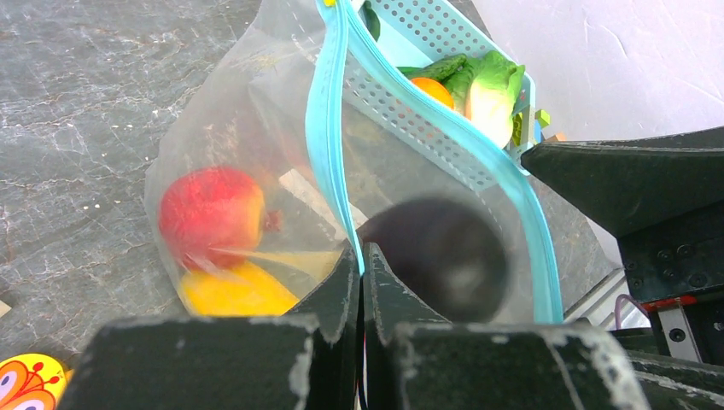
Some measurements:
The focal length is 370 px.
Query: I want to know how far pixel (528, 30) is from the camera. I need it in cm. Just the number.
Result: 71.2
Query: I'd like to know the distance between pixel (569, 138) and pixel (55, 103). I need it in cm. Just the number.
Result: 75.3
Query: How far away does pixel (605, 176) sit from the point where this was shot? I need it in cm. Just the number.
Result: 16.0
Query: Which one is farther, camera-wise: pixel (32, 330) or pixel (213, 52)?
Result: pixel (213, 52)
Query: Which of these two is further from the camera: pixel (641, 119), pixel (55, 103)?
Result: pixel (641, 119)
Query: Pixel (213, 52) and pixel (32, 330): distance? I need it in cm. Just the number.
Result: 29.2
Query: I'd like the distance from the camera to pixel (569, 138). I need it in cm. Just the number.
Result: 69.8
